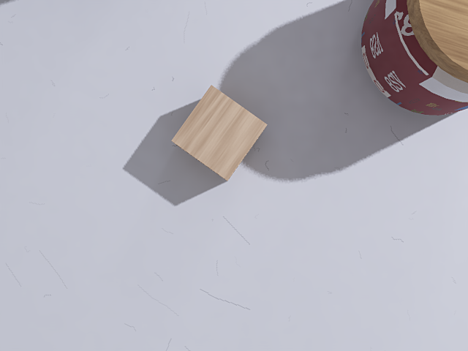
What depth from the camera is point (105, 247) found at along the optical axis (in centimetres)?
43.2

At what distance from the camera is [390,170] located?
0.435m

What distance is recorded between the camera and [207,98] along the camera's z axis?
15.58 inches

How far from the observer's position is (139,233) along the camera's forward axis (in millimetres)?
432

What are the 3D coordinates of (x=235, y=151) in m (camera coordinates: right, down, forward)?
(0.001, -0.014, 0.395)

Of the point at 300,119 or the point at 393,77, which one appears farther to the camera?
the point at 300,119

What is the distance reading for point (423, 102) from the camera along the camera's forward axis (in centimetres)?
39.3

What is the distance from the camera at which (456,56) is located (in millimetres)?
321

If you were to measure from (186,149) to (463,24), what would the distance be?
0.522 feet

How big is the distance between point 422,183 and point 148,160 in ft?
0.551

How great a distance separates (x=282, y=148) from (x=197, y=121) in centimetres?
6.5

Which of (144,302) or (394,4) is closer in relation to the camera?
(394,4)

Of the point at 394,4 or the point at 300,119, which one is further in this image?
the point at 300,119

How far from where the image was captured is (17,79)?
0.433 meters

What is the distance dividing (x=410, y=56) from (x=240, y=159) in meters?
0.108

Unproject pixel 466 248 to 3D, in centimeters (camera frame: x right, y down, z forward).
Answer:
(14.3, 4.5, 43.4)

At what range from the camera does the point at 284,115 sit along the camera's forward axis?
0.434 m
